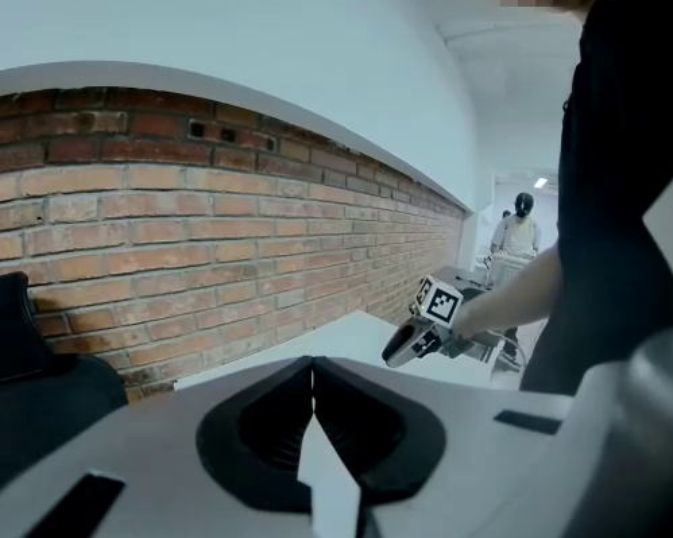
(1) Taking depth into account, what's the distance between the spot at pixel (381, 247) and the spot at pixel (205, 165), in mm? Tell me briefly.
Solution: ~849 mm
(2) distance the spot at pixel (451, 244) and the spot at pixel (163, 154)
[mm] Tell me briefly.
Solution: Approximately 2601 mm.
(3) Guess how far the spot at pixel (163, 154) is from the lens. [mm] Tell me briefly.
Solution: Estimated at 299 mm.
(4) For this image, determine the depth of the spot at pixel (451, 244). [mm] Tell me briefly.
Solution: Close to 2269 mm.
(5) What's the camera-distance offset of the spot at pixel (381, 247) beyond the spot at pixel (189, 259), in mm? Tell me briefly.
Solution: Approximately 633 mm.
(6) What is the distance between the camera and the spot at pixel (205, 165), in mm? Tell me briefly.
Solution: That's 373 mm.
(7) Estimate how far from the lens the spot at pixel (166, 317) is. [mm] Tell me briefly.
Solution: It's 379 mm away.
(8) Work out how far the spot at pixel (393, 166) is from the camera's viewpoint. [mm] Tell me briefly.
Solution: It's roughly 848 mm from the lens.
